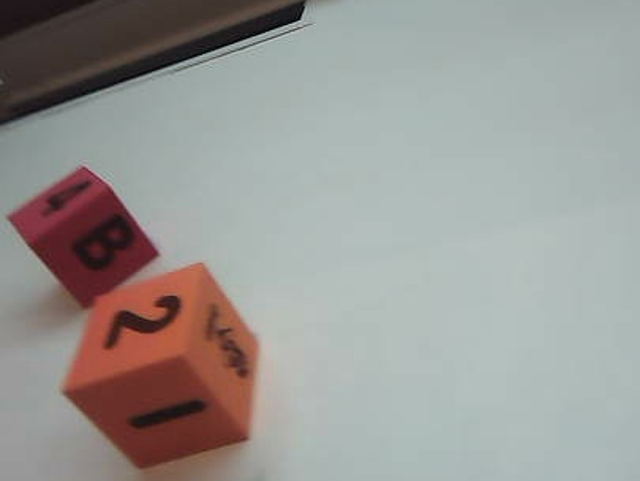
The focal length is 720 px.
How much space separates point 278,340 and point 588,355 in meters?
0.131

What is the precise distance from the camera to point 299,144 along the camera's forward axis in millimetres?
447

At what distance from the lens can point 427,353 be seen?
0.893 feet

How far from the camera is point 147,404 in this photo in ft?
0.872

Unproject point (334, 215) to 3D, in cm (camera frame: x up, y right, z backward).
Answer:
(1.3, 0.7, -37.0)

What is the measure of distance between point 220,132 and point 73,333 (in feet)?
0.613

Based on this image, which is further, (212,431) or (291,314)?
(291,314)

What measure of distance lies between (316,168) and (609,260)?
18.9 centimetres

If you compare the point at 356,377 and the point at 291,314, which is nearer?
the point at 356,377

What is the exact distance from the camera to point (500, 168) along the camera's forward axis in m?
0.344

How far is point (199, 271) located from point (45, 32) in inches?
22.71

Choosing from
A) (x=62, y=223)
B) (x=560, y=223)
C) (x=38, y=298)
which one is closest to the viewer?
(x=560, y=223)

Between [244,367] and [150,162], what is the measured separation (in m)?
0.265

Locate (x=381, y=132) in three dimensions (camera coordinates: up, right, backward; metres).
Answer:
(0.063, 0.036, -0.418)

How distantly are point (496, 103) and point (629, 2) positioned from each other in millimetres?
109

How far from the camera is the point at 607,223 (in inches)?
11.29

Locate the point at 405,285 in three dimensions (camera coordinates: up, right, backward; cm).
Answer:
(-1.9, 3.7, -30.7)

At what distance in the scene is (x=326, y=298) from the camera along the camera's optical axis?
322 millimetres

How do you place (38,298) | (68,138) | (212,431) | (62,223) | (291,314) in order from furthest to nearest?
1. (68,138)
2. (38,298)
3. (62,223)
4. (291,314)
5. (212,431)

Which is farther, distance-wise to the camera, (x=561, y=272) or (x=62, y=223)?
(x=62, y=223)

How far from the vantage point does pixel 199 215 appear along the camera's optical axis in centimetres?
42.9

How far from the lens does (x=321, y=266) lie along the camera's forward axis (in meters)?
0.341

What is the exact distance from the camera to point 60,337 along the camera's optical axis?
389mm
